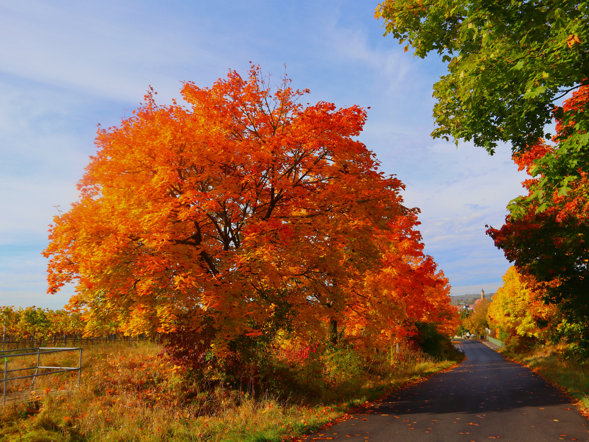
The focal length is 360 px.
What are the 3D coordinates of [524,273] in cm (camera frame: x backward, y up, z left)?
(-1723, -251, -1099)

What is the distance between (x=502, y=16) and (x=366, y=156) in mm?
7807

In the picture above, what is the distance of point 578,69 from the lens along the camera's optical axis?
7.27 meters

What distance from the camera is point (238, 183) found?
41.9 ft

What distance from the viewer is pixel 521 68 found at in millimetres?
6832

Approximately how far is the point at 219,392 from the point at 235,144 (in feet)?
28.2

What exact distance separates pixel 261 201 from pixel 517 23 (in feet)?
30.8

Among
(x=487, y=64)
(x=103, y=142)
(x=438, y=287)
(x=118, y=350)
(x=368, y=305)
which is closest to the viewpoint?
(x=487, y=64)

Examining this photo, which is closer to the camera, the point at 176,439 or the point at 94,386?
the point at 176,439

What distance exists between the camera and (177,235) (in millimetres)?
11516

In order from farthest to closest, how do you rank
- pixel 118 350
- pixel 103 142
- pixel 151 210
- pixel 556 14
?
pixel 118 350
pixel 103 142
pixel 151 210
pixel 556 14

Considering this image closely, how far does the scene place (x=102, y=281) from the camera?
10945mm

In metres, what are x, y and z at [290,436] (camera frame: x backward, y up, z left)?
(-8.76, -5.23, 0.09)

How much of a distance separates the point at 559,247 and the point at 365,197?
8.16m

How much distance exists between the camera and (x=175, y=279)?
10492 millimetres

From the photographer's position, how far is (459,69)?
327 inches

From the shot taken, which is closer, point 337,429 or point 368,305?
point 337,429

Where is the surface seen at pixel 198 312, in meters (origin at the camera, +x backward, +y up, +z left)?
(-11.58, -2.94, 3.09)

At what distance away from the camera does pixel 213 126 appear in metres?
13.4

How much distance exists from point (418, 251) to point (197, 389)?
17.3m

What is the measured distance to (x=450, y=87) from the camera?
10.1 meters

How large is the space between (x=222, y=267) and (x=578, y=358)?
72.1 feet

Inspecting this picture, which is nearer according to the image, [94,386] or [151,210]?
[151,210]
